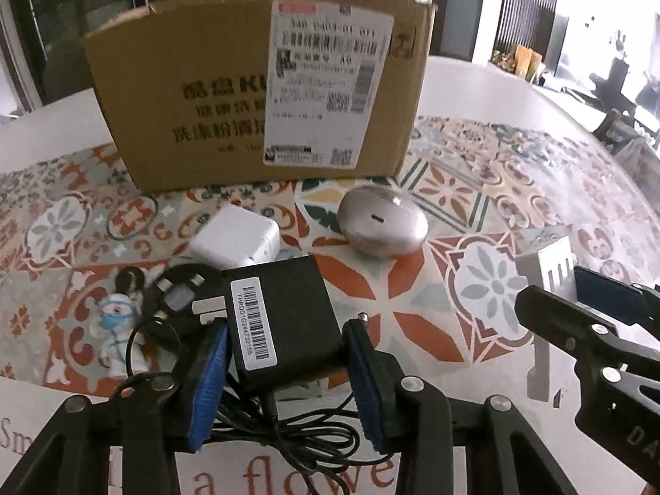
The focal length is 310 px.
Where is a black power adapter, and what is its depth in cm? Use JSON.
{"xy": [286, 336], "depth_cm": 10.9}
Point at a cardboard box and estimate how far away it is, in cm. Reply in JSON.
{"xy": [180, 82], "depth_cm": 17.0}
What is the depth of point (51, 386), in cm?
14.5
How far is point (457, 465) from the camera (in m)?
0.116
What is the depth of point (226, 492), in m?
0.116
